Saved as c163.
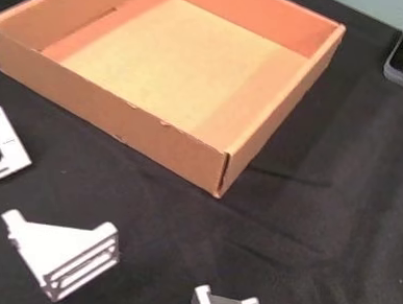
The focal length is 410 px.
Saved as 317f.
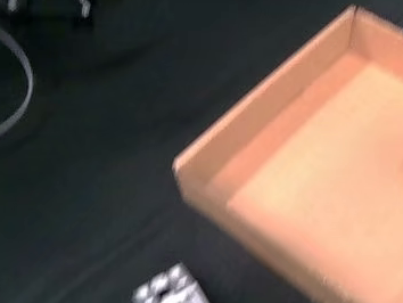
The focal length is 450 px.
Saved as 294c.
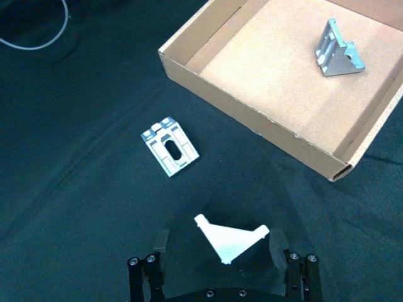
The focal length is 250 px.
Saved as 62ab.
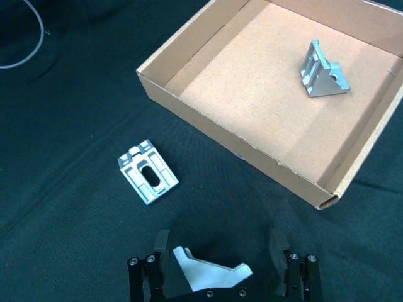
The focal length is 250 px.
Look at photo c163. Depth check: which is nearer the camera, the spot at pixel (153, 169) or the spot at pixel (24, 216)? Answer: The spot at pixel (24, 216) is nearer the lens.
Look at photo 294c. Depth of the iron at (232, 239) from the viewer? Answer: Looks like 17.8 cm.
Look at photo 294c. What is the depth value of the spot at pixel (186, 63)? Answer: Maybe 28.1 cm.
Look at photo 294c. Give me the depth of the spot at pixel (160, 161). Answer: The camera is 22.4 cm from the spot at pixel (160, 161).
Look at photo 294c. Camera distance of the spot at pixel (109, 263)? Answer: Roughly 21.2 cm.
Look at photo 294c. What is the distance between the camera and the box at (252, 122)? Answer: Around 23.1 cm.
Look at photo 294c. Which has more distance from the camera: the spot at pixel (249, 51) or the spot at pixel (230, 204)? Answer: The more distant is the spot at pixel (249, 51).
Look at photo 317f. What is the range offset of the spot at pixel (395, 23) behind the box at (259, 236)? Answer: My estimate is 14.6 cm.
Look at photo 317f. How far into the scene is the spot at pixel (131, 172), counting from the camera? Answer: I'd say 33.6 cm.
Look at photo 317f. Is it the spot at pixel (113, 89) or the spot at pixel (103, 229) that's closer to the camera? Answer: The spot at pixel (103, 229), it seems.
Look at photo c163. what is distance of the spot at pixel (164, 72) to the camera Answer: It's 34.4 cm away.
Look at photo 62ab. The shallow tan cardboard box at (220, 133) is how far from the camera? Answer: About 21.7 cm.
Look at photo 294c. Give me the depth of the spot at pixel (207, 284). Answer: It's roughly 19.9 cm from the lens.
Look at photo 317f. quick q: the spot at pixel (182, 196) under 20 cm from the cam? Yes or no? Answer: No.
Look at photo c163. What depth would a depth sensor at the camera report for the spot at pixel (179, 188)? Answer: 26.6 cm, roughly.
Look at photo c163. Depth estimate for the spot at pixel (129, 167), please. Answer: The depth is 27.1 cm.
